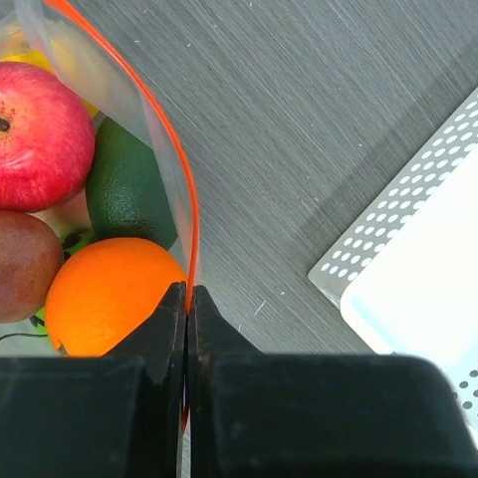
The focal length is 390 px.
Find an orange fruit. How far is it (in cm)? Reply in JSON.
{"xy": [111, 286], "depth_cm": 17.9}
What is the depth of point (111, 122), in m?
0.23
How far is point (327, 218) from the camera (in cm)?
35.9
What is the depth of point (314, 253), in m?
0.36
